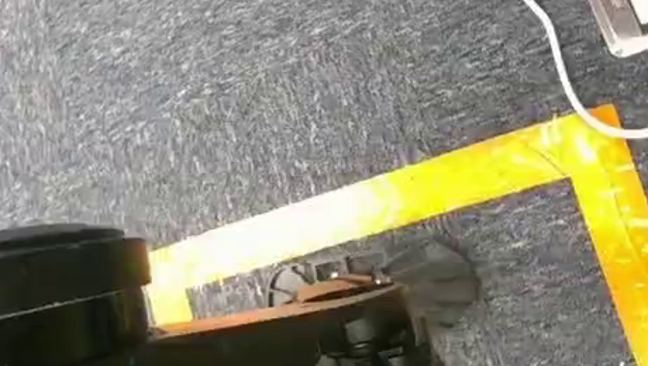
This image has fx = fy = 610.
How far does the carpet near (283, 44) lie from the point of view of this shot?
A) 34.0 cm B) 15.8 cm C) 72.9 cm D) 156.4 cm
C
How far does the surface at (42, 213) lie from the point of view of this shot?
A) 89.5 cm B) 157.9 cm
A
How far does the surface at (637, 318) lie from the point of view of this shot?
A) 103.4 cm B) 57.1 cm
B
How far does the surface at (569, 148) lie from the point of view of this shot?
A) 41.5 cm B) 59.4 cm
B
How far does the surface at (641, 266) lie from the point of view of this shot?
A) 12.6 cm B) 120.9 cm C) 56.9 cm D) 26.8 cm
C
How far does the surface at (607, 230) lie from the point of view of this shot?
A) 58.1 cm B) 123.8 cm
A
